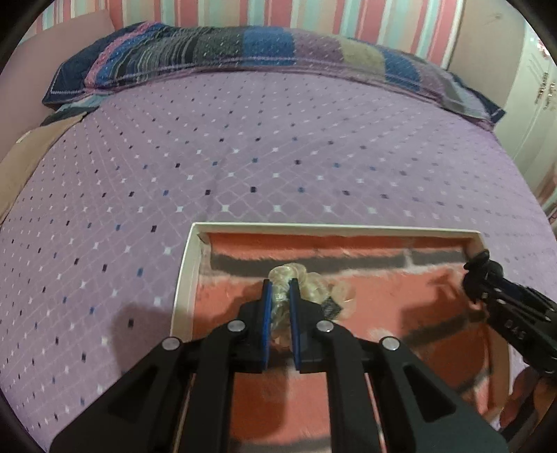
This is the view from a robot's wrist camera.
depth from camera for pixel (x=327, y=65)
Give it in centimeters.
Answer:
Close to 52.8 centimeters.
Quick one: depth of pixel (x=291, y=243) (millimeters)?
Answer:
187 millimeters from the camera.
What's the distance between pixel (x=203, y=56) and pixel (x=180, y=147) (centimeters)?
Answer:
Looks like 48.2 centimeters.
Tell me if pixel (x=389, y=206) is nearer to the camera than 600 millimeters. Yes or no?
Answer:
yes
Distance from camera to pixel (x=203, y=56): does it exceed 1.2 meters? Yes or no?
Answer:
no
